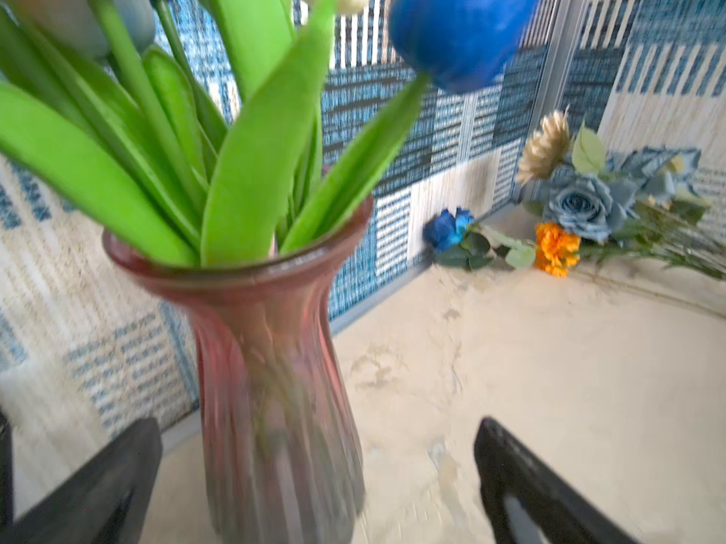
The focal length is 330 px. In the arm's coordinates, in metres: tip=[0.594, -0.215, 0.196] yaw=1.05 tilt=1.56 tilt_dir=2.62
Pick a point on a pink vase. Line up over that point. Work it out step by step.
Pink vase: at (285, 480)
Spot straight below the gripper: below the picture
Error right in the picture ~ -0.020 m
Error up in the picture ~ 0.038 m
Picture right, in the arm's axes = (cos(yaw), sin(yaw)) = (cos(1.05), sin(1.05)) = (0.498, 0.867)
Picture up, in the arm's axes = (-sin(yaw), cos(yaw)) = (-0.867, 0.498)
Move = error right * picture right + error up * picture up = -0.020 * (0.498, 0.867) + 0.038 * (-0.867, 0.498) = (-0.043, 0.002) m
New position = tip + move = (0.594, -0.215) + (-0.043, 0.002) = (0.551, -0.213) m
Length of the move = sqrt((-0.043)**2 + 0.002**2) = 0.043 m
Lined up already (within 0.02 m)? 0.043 >= 0.02, so no
